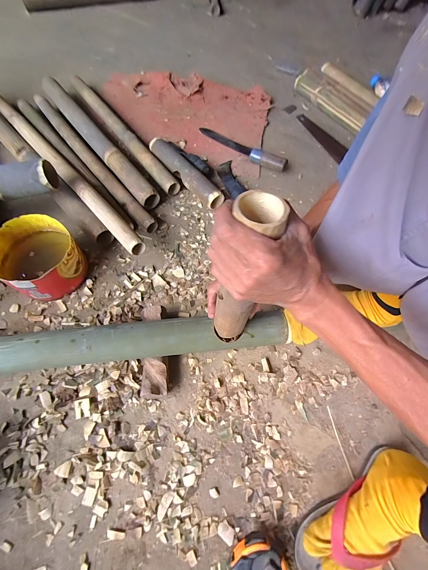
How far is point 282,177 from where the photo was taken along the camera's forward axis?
69.8 cm

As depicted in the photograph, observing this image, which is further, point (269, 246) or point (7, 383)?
point (7, 383)

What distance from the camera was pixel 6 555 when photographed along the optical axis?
33.7cm

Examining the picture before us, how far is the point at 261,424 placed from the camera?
43.3 centimetres

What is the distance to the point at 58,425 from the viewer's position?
1.348ft

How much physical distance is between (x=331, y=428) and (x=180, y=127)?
0.877 m

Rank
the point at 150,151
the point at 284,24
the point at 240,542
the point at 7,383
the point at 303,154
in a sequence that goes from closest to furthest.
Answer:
the point at 240,542 < the point at 7,383 < the point at 150,151 < the point at 303,154 < the point at 284,24

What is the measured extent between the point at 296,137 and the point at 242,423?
825 millimetres

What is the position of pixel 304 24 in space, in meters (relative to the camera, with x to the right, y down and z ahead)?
(0.408, -1.170, 1.094)

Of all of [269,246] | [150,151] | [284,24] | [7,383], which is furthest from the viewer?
[284,24]

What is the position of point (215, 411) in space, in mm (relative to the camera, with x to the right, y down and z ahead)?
(2, 226, 434)

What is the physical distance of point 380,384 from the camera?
211mm

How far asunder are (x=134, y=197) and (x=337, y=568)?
755mm

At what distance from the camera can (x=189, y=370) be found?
1.536 ft

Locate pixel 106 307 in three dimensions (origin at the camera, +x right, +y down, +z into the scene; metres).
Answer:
(-0.226, 0.047, 0.514)

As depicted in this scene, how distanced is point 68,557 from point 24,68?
143.9cm

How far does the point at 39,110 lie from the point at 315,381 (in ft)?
3.697

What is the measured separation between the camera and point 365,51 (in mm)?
993

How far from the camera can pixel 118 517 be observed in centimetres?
36.4

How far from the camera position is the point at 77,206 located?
1.836 feet

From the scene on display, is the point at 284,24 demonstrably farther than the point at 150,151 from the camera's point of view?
Yes

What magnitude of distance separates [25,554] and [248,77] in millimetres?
1420

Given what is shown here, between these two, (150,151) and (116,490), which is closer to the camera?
(116,490)
